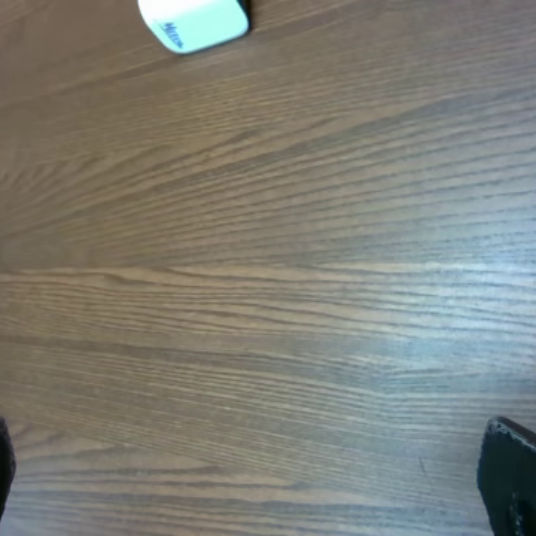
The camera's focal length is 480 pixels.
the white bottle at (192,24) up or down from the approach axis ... up
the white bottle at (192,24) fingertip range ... 42.0 cm
